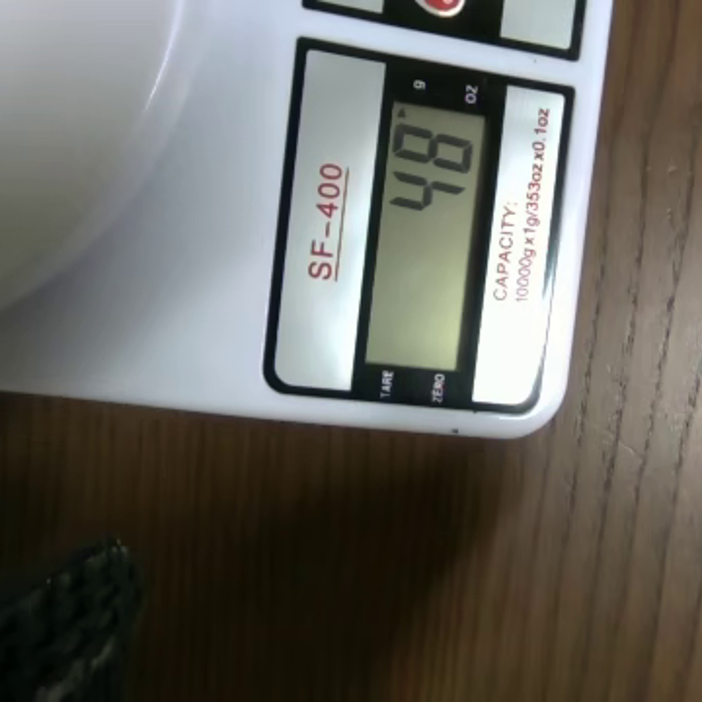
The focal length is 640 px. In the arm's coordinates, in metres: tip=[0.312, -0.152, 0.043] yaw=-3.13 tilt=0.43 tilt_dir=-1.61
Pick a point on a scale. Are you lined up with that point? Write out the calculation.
Scale: pixel (205, 205)
Spot straight below the gripper: (431, 490)
Gap right in the image ≈ -0.044 m
Gap up in the image ≈ 0.061 m
Image right, in the arm's axes = (cos(yaw), sin(yaw)) = (cos(-3.13), sin(-3.13)) = (-1.000, -0.012)
Image up, in the arm's axes = (-sin(yaw), cos(yaw)) = (0.012, -1.000)
Move = gap right × image right + gap up × image up = -0.044 × (-1.000, -0.012) + 0.061 × (0.012, -1.000) = (0.045, -0.060) m
Target = tip + move = (0.312, -0.152) + (0.045, -0.060) = (0.357, -0.212) m
Length of the move = √(0.045² + (-0.060)²) = 0.075 m
Lined up (within 0.02 m)? 0.075 ≥ 0.02, so no
